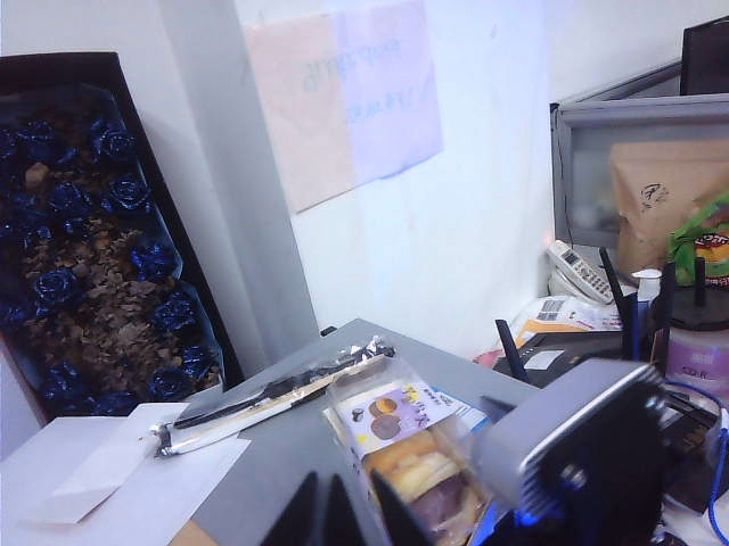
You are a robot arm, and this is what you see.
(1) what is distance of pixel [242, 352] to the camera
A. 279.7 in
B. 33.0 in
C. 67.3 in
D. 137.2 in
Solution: B.
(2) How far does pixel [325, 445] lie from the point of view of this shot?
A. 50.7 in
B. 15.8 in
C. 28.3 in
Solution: B.
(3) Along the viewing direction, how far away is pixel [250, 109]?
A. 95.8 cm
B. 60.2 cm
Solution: B.
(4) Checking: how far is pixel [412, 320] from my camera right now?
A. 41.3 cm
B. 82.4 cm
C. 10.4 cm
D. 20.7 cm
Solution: B.
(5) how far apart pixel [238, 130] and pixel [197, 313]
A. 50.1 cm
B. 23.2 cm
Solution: B.
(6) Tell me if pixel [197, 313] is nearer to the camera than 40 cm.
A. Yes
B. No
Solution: B.
